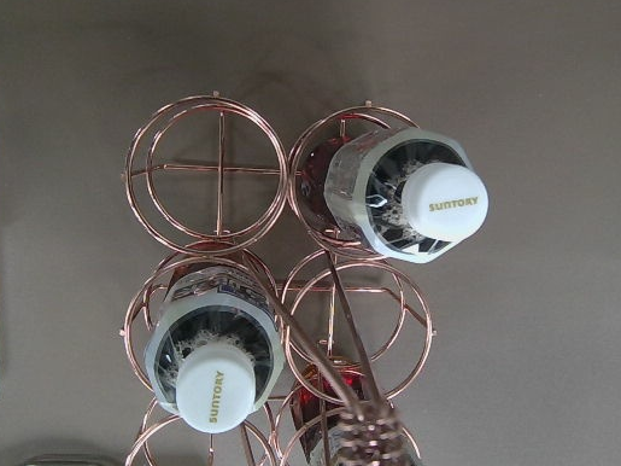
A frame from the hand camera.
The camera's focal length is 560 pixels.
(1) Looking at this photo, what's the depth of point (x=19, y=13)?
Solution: 39.5 cm
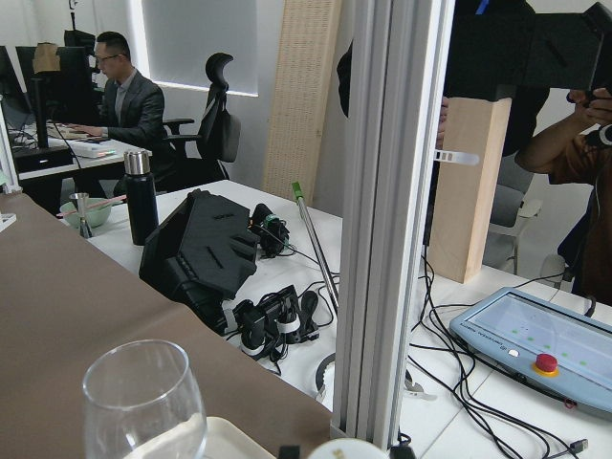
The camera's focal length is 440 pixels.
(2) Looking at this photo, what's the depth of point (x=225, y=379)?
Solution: 55.0 cm
